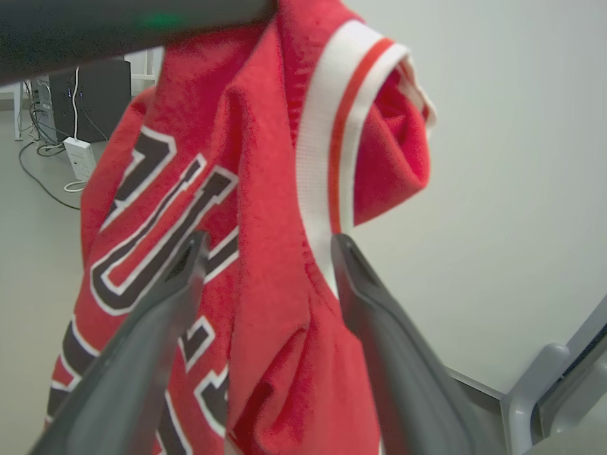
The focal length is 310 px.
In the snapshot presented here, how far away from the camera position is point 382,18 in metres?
0.523

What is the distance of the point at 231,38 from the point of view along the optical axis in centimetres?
9.4

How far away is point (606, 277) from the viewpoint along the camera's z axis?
522 millimetres

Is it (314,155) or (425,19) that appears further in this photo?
(425,19)

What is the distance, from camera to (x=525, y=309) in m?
0.592

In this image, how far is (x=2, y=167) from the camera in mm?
1216

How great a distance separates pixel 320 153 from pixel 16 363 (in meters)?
0.783

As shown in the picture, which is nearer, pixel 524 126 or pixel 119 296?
pixel 119 296

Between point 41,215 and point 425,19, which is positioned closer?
point 425,19

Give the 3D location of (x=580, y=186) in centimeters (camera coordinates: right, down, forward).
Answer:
(42.1, -6.3, 49.6)

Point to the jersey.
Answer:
(262,127)

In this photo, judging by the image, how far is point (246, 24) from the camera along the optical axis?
0.093m

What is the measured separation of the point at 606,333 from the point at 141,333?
76.0 cm

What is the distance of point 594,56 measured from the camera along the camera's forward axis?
43.6 cm

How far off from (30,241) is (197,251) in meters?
1.115

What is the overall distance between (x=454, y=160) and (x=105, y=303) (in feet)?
1.896

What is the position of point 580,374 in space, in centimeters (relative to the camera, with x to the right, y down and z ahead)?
(50.9, 27.0, 59.0)

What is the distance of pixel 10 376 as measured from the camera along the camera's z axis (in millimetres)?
520
